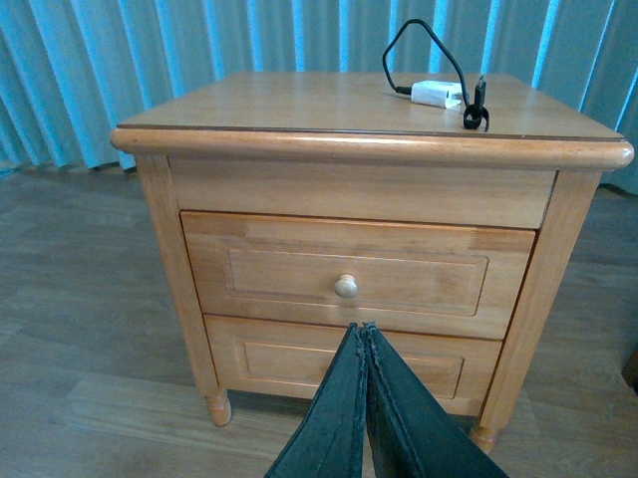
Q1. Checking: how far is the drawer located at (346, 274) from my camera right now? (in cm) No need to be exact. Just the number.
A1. 44

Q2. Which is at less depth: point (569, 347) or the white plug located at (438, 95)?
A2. white plug located at (438, 95)

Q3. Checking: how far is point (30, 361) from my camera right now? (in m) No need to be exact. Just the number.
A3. 0.78

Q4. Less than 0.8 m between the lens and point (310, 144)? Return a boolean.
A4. true

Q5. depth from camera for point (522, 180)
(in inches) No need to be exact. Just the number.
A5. 14

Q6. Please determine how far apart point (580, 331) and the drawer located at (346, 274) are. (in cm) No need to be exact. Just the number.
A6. 67

